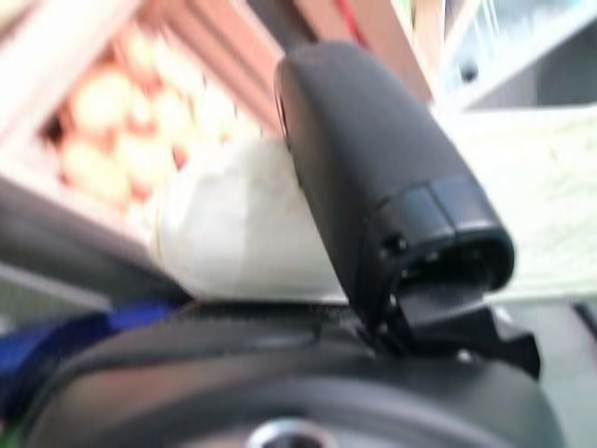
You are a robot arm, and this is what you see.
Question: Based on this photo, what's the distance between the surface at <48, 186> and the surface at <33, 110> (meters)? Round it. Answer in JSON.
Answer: {"estimate_m": 0.06}

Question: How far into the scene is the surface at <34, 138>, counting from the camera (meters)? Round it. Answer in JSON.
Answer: {"estimate_m": 0.24}

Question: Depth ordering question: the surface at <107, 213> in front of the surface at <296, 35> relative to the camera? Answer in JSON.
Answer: {"estimate": true}

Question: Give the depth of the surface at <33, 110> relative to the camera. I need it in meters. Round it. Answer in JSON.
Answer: {"estimate_m": 0.23}

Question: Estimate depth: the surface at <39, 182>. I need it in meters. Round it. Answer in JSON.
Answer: {"estimate_m": 0.23}

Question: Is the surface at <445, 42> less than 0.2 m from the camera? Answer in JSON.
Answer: {"estimate": false}

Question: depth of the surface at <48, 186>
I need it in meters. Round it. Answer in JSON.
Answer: {"estimate_m": 0.24}

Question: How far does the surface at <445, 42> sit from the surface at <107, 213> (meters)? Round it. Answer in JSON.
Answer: {"estimate_m": 0.70}

